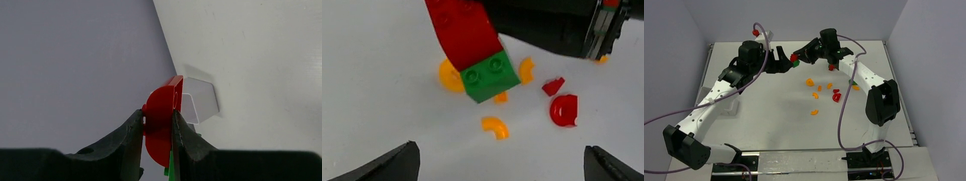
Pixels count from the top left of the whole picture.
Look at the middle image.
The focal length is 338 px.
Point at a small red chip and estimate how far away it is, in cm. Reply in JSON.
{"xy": [553, 85], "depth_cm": 51.0}
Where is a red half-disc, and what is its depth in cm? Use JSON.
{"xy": [565, 110], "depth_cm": 50.7}
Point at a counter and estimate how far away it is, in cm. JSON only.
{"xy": [342, 73], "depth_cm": 38.5}
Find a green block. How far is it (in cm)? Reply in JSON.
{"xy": [490, 76], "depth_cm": 19.9}
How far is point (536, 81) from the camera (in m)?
0.509
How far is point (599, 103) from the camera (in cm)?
56.0
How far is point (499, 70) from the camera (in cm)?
19.5
